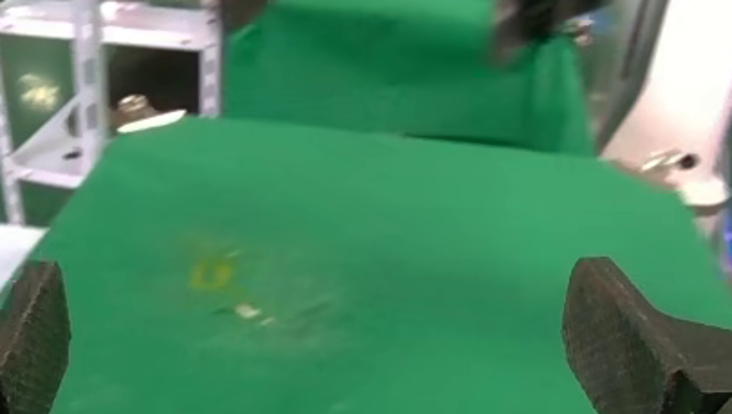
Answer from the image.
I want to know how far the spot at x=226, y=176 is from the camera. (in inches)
The camera is separated from the spot at x=226, y=176 by 30.8 inches.
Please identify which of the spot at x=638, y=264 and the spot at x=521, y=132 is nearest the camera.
Of the two, the spot at x=638, y=264 and the spot at x=521, y=132, the one nearest the camera is the spot at x=638, y=264.
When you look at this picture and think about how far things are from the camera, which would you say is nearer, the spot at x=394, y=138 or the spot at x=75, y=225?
Checking the spot at x=394, y=138 against the spot at x=75, y=225, the one with less depth is the spot at x=75, y=225.
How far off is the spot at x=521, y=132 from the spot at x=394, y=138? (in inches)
The vector from the spot at x=394, y=138 to the spot at x=521, y=132 has a length of 16.5 inches.
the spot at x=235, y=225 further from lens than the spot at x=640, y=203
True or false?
False
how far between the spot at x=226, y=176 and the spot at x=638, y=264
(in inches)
The distance separating the spot at x=226, y=176 and the spot at x=638, y=264 is roughly 15.4 inches.
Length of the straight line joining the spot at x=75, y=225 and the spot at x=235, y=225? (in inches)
Going straight from the spot at x=75, y=225 to the spot at x=235, y=225 covers 5.7 inches.
